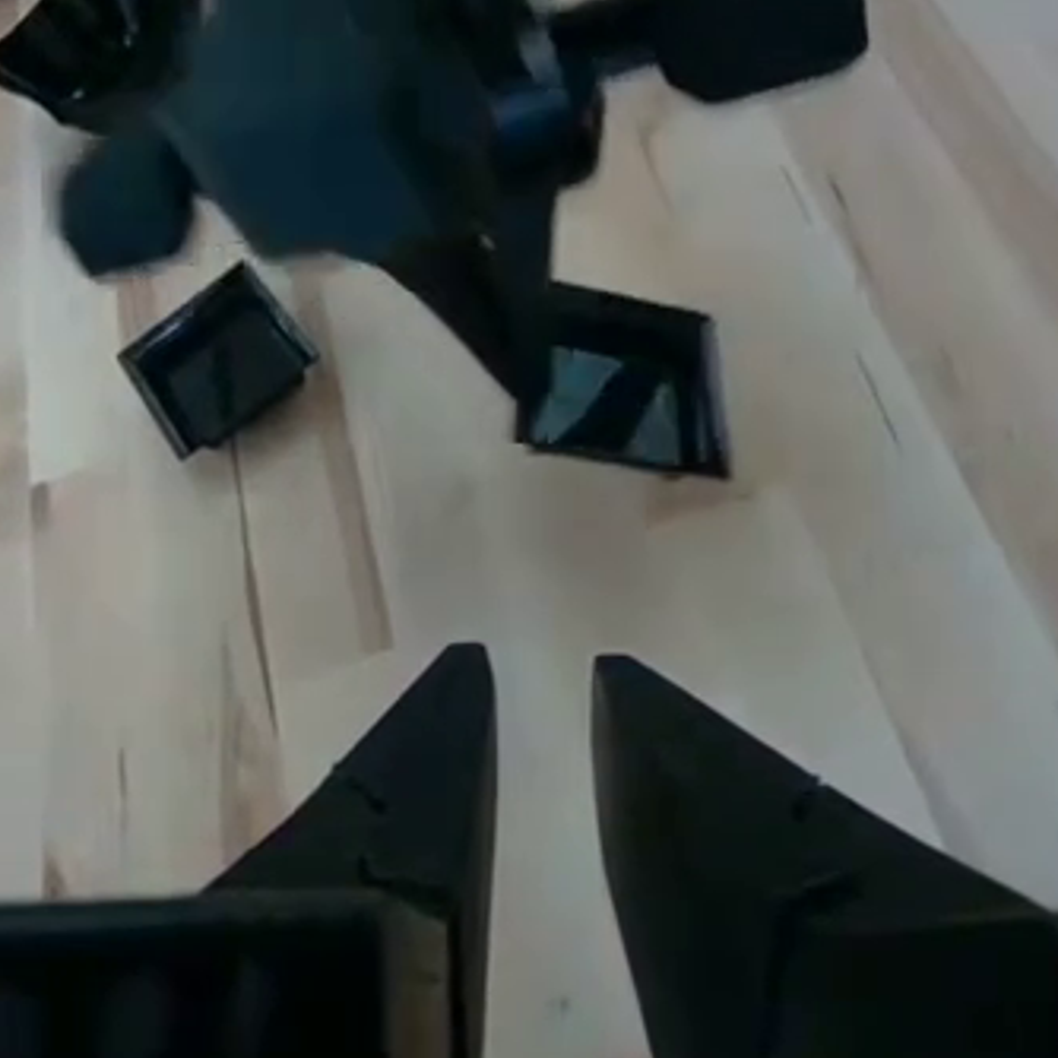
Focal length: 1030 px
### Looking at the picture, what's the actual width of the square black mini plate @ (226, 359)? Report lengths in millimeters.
59 mm

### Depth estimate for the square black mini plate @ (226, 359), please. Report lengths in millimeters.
382 mm

